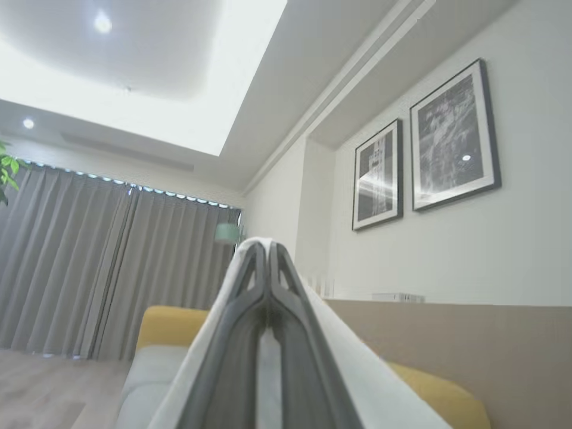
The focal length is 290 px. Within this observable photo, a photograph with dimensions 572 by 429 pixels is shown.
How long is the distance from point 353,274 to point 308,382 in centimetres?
191.7

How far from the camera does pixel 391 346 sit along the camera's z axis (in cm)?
113.3

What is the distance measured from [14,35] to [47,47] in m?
0.240

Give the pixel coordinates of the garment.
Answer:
[360, 381]

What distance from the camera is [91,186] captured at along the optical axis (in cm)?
346.0

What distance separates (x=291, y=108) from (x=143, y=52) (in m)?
1.223

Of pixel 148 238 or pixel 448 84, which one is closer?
pixel 448 84

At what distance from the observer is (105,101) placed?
270.1 centimetres

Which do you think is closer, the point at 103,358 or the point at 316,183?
the point at 316,183

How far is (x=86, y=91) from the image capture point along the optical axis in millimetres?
2589

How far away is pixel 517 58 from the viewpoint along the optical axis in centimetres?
121.4

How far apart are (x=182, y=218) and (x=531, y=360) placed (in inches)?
145.58

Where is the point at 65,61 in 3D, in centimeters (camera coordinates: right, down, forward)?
(-182.9, -127.7, 227.5)

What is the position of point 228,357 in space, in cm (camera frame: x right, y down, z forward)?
(-1.3, 3.2, 6.2)

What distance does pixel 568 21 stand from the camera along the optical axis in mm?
1057

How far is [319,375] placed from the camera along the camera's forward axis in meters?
0.059

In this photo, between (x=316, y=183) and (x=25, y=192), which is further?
(x=25, y=192)

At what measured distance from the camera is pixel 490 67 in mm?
1322
